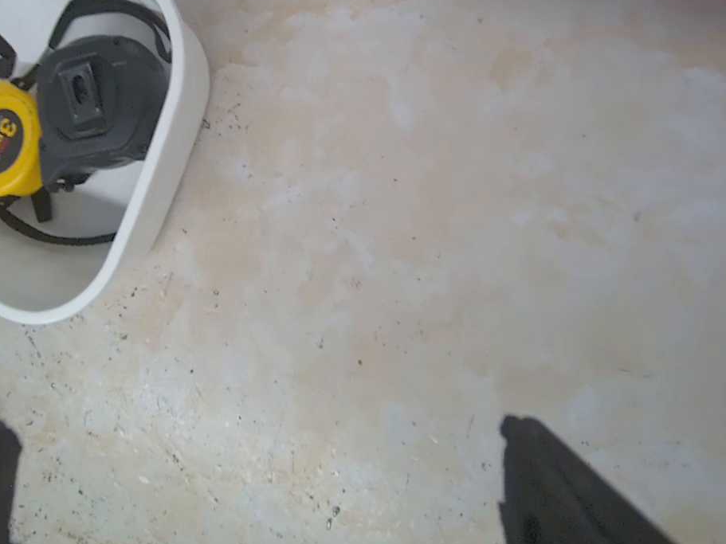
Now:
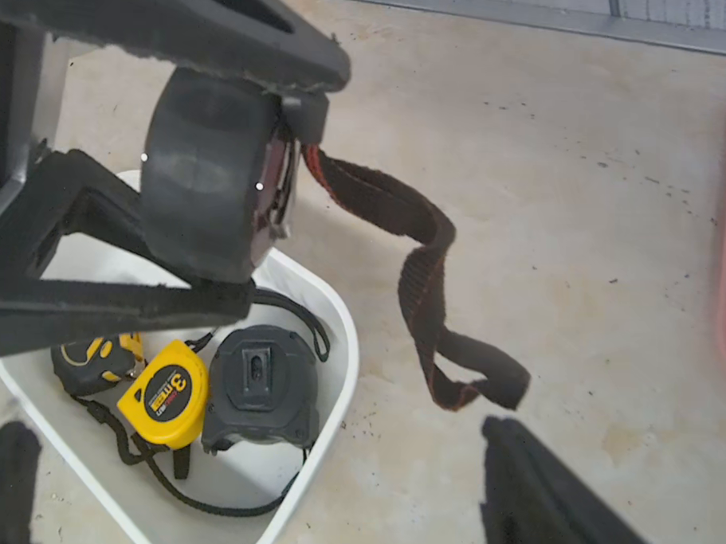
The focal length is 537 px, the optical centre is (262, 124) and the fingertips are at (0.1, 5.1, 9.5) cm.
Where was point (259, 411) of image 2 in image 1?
[93, 136]
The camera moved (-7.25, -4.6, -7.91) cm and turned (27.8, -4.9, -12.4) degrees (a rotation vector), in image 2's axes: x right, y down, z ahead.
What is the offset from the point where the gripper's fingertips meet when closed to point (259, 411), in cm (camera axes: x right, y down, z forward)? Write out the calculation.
Match in image 1: (93, 136)
Lens distortion: small
Without the rotation = (93, 136) rotated by (-27.8, 4.9, 12.4) degrees = (97, 378)
Shift in x = 97 - 259 = -162 px
Pixels from centre = 97 - 262 = -165 px
Depth = (focal length * move right - pixels from centre * move ahead) / shift = (537 * (-7.25) - (-165) * (-7.91)) / (-162) = (-3893.25 - 1305.15) / (-162) = -5198.4 / (-162) = 32.1 cm
Right of the camera ~ -0.2 cm
Down from the camera ~ 15.9 cm
Offset = (right, down, depth) - fingertips = (-0.2, 15.9, 32.1) - (0.1, 5.1, 9.5) = (-0.3, 10.8, 22.6) cm
Would the fingertips close on that exact spot? no
